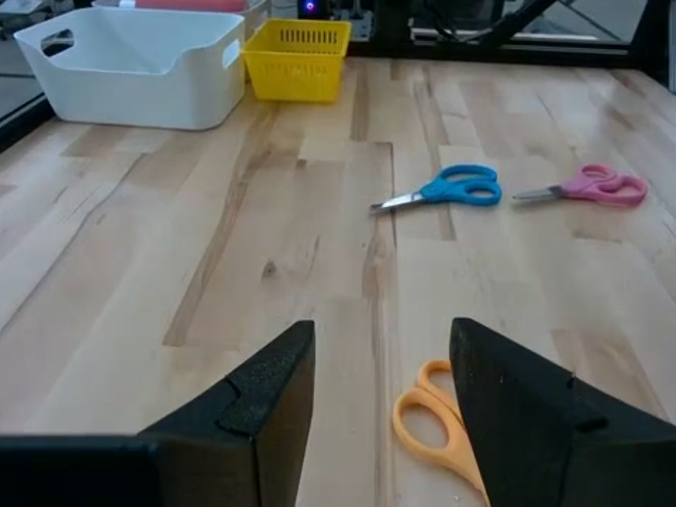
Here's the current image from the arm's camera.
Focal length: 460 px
Operator: What's the approach-axis offset to the orange scissors from the fingertips (centimetres)? Round it.
Robot: 9
Operator: up/down in my cam frame to face the orange scissors
Robot: down
Operator: Estimate how far the orange scissors sits to the left or right of the gripper tips. I need it in centimetres. Round it. Count right as positive.
Robot: +3
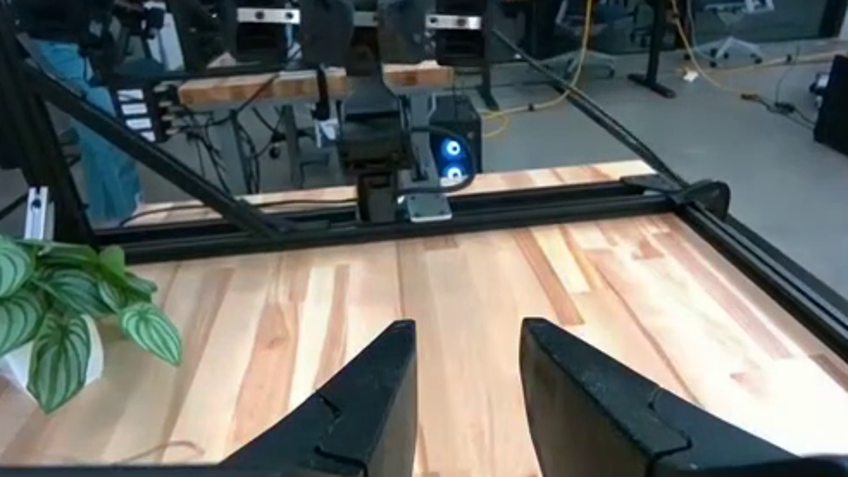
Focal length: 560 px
Operator: What's the approach-axis offset to the plant near (21, 286) from the fingertips (centimetres)? Round it.
Robot: 27
Operator: Estimate how far the plant near (21, 286) sits to the left or right of the gripper tips. I need it in centimetres. Round it. Use signs: + is right.
Robot: -30
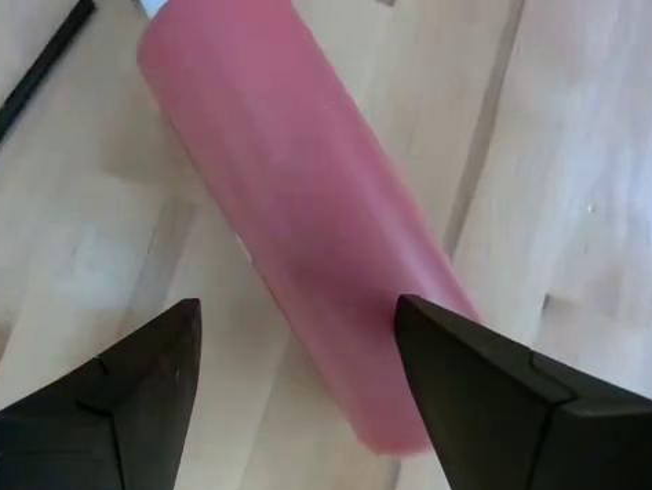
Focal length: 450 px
Operator: What's the approach-axis offset to the pink tube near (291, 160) from the fingertips (centimetres)? Round it.
Robot: 3
